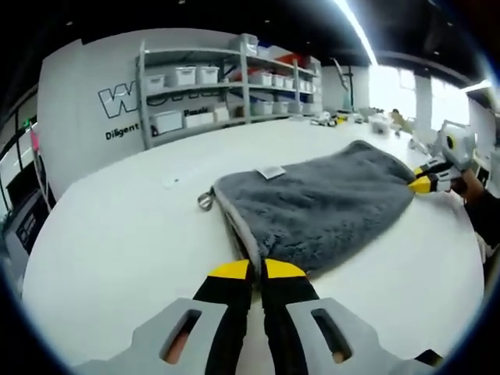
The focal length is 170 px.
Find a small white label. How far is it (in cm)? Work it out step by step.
Pixel: (271, 173)
Opposite edges: (260, 173), (285, 171)
Apparent size = √((285 - 260)² + (173 - 171)²) = 25 px
Physical size ≈ 3.7 cm
Depth = focal length × physical size / apparent size = 170 × 3.7 / 25 = 25.2 cm
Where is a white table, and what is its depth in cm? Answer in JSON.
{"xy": [116, 242], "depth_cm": 16.0}
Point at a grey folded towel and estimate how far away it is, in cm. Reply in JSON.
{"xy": [320, 207], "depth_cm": 17.1}
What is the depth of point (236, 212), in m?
0.157
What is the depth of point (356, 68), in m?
3.625
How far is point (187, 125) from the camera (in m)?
2.081
